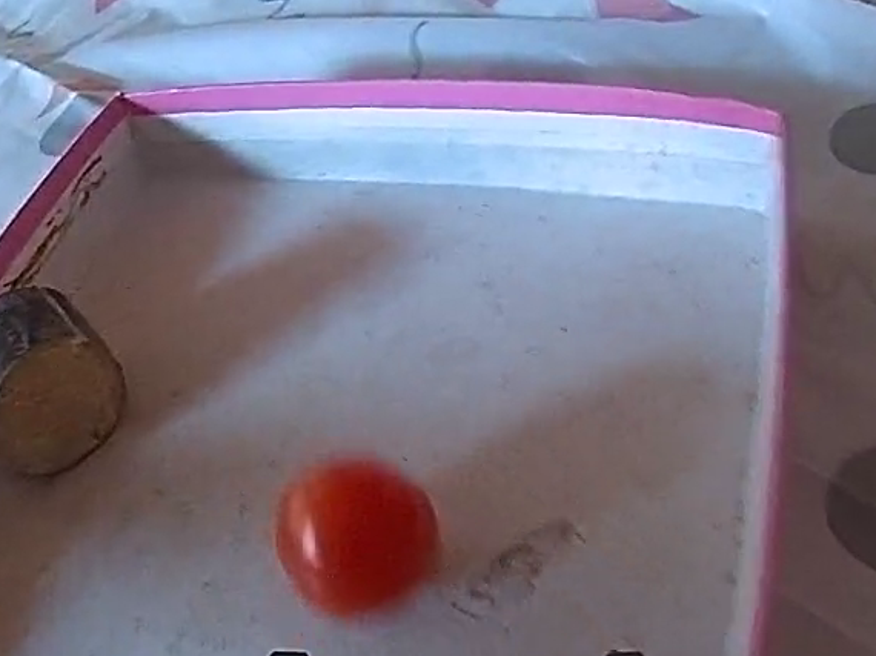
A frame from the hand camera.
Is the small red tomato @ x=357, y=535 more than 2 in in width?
no
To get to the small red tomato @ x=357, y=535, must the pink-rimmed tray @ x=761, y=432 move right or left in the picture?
left
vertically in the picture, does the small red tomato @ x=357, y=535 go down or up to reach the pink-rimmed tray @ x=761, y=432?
up
